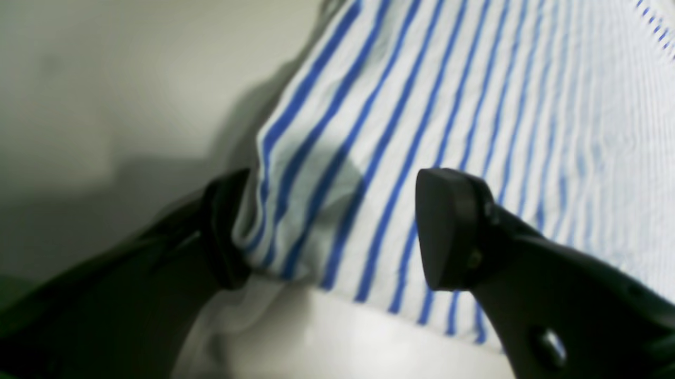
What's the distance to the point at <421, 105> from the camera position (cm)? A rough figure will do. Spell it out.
fifteen centimetres
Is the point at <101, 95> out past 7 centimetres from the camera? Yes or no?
yes
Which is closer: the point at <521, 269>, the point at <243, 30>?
the point at <521, 269>
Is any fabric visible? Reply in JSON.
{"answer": "yes"}
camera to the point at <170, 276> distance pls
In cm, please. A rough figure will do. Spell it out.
seven centimetres
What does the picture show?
A striped blue and white cloth lies on a pale surface, with two dark gripper fingers close to the camera.
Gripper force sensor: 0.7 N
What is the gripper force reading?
The gripper force sensor reads 0.7 N.
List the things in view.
striped cloth, two dark gripper fingers, pale surface
